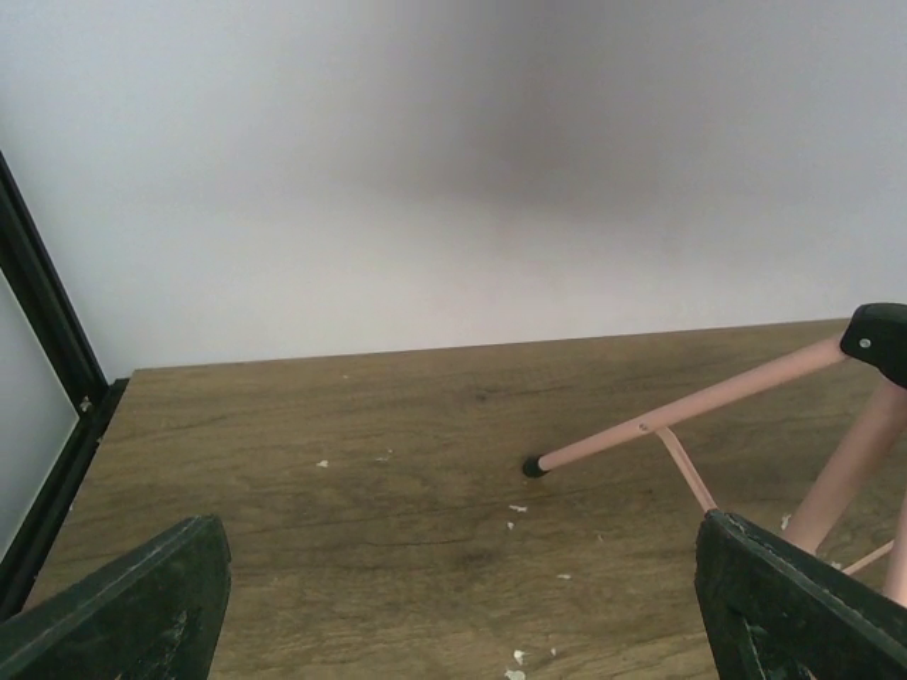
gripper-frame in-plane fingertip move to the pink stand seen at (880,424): right: 19.9 cm, then down: 7.2 cm
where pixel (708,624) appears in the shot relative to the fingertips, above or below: below
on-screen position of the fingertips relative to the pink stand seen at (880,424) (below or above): below
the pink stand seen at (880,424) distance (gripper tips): 25.9 cm
